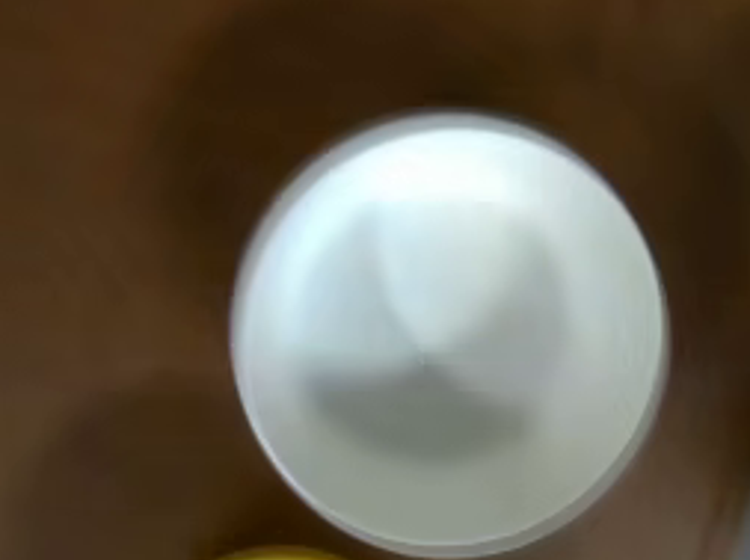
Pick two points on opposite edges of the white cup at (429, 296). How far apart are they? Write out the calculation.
Actual span ~ 13.3 cm
Opposite edges: (350, 138), (547, 533)
Span in pixels = sqrt((547 - 350)**2 + (533 - 138)**2) = 441 px
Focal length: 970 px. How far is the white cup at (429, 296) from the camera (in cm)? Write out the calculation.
Depth = focal length * actual span / span in pixels = 970 * 13.3 / 441 = 29.3 cm
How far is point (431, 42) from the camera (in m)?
0.300
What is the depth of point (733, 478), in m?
0.333
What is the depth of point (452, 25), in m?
0.300
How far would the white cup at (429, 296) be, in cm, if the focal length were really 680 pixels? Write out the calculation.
Depth = focal length * actual span / span in pixels = 680 * 13.3 / 441 = 20.5 cm
